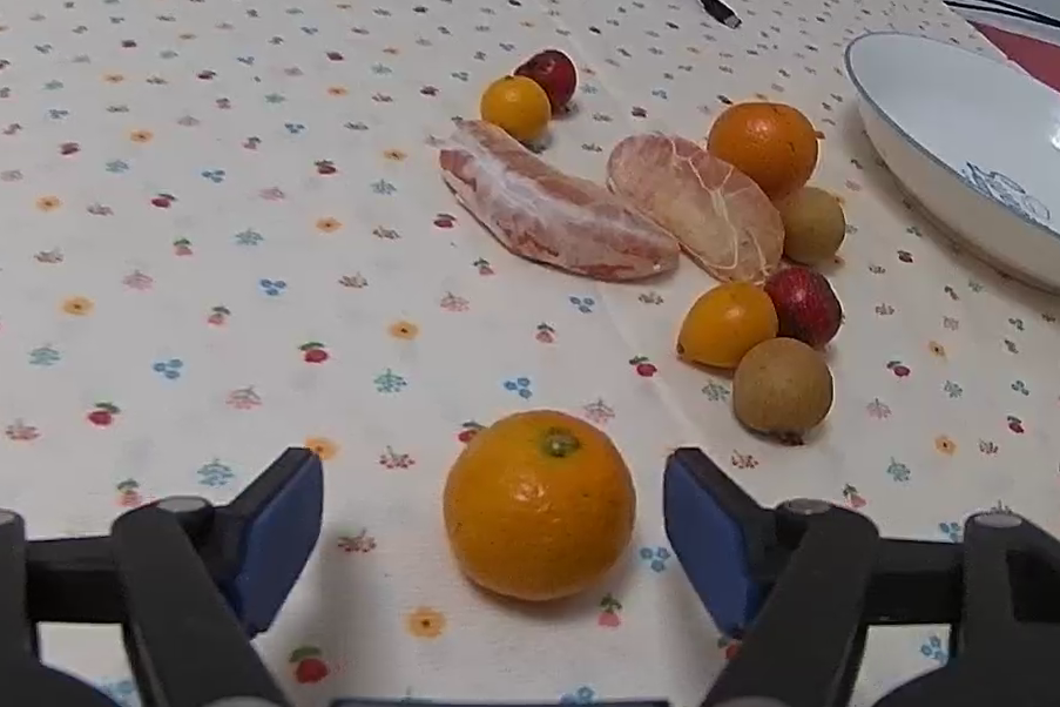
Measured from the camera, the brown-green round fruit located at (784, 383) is 21.5 centimeters away.
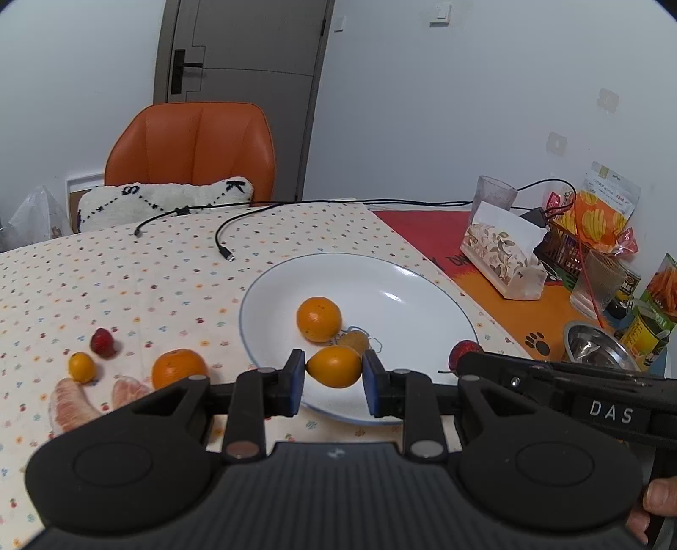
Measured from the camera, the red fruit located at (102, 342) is 20.6 centimeters away.
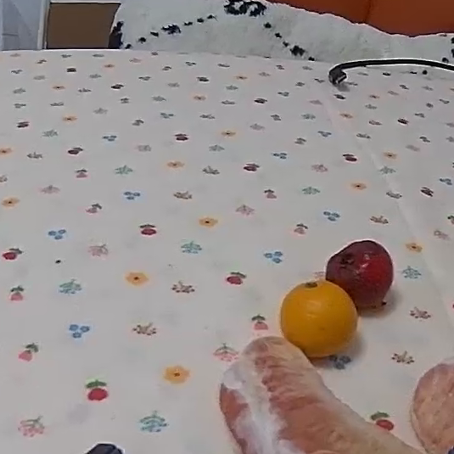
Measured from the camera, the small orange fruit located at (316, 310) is 20.1 centimeters away.
